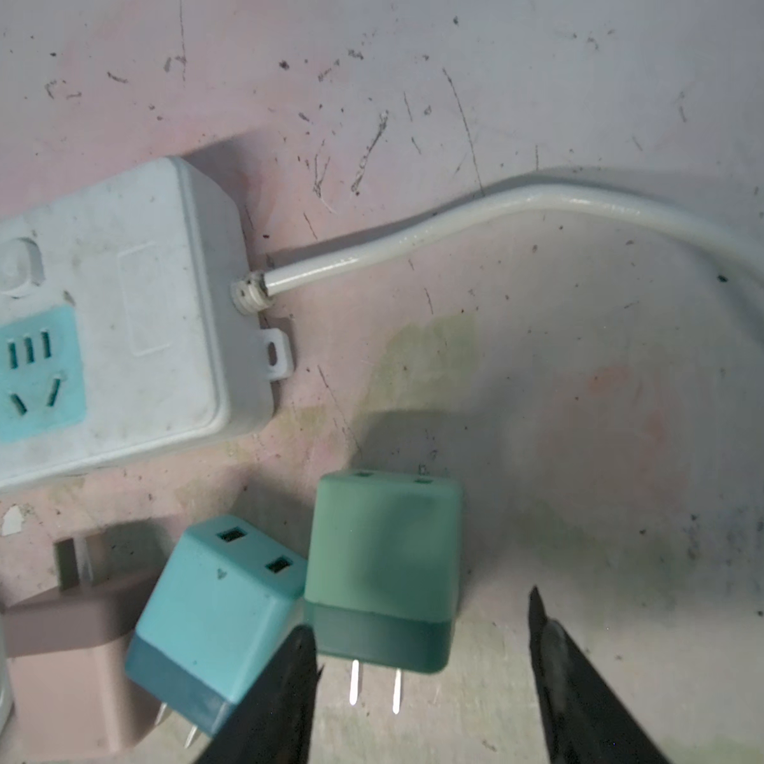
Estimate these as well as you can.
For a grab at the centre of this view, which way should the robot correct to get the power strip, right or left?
left
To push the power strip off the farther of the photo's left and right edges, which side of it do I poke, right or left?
left
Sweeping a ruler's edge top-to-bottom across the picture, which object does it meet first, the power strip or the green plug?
the power strip
